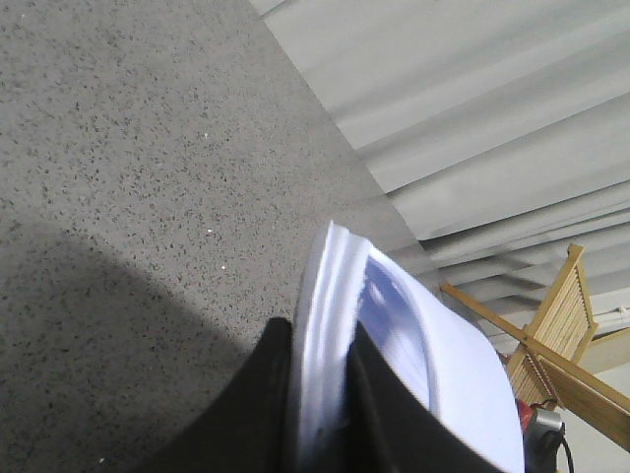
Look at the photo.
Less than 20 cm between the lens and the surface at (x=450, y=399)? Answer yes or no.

yes

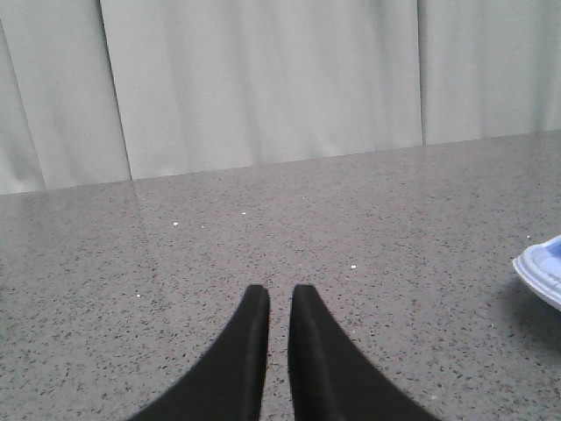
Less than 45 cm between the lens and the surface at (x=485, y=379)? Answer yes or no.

yes

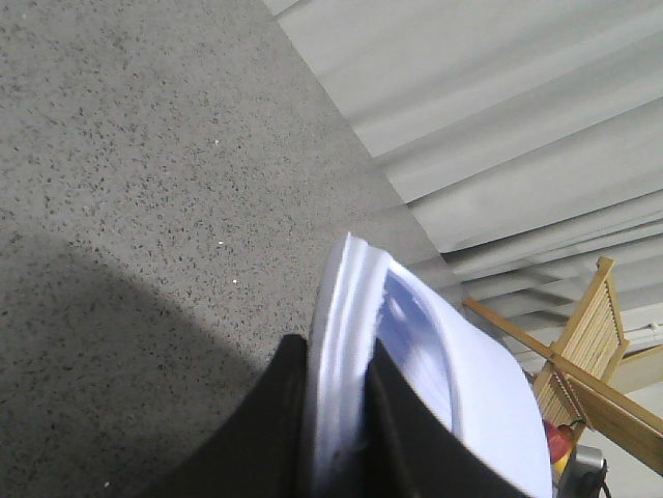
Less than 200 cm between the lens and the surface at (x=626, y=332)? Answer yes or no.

yes

